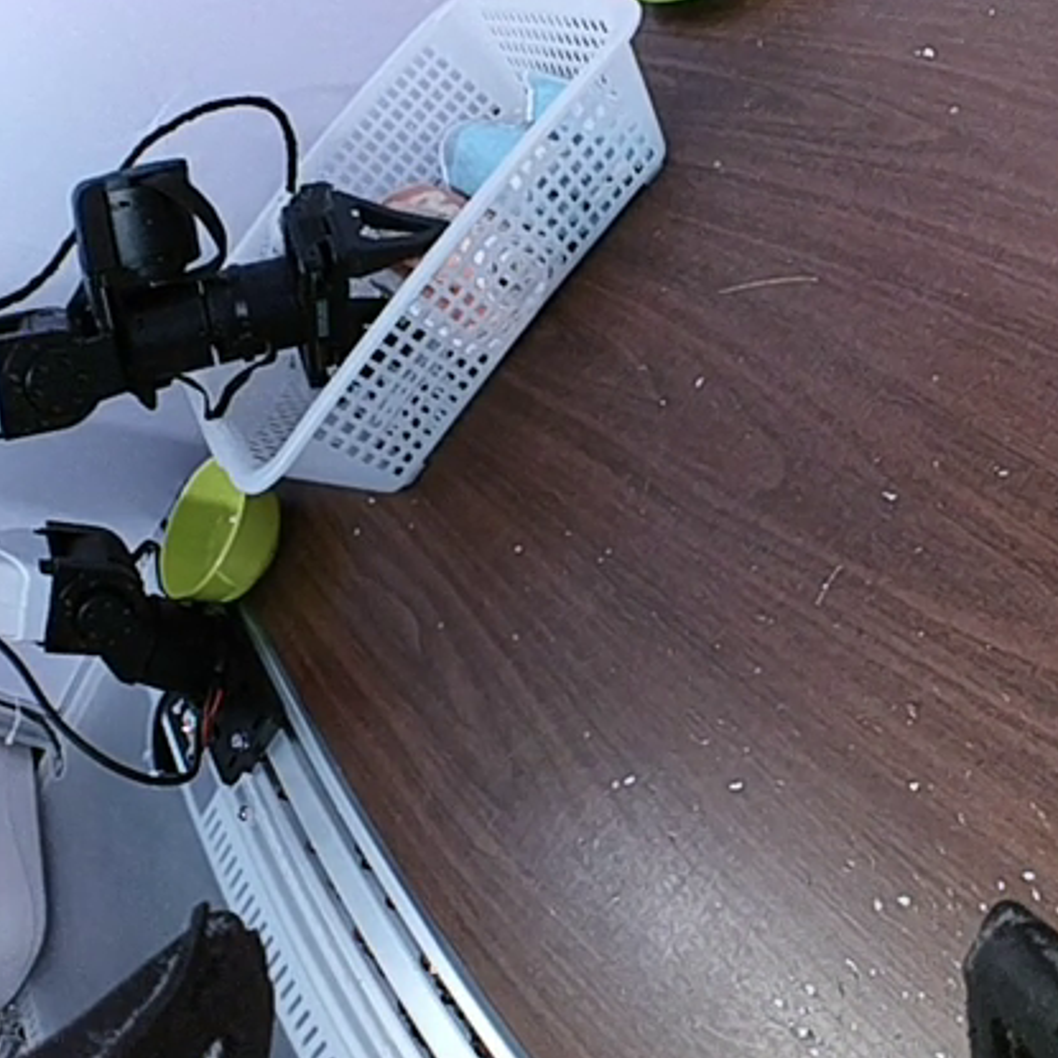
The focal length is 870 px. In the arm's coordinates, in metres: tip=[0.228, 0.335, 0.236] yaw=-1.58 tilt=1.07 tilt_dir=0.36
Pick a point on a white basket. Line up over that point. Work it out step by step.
White basket: at (368, 429)
Spot straight below the gripper: (977, 942)
Error right in the picture ≈ -0.253 m
Error up in the picture ≈ 0.275 m
Picture right, in the arm's axes = (cos(yaw), sin(yaw)) = (cos(-1.58), sin(-1.58)) = (-0.009, -1.000)
Picture up, in the arm's axes = (-sin(yaw), cos(yaw)) = (1.000, -0.009)
Move = error right × picture right + error up × picture up = -0.253 × (-0.009, -1.000) + 0.275 × (1.000, -0.009) = (0.277, 0.251) m
Target = tip + move = (0.228, 0.335) + (0.277, 0.251) = (0.505, 0.586) m
Distance to move = √(0.277² + 0.251²) = 0.374 m
Lined up already (within 0.02 m)? 0.374 ≥ 0.02, so no
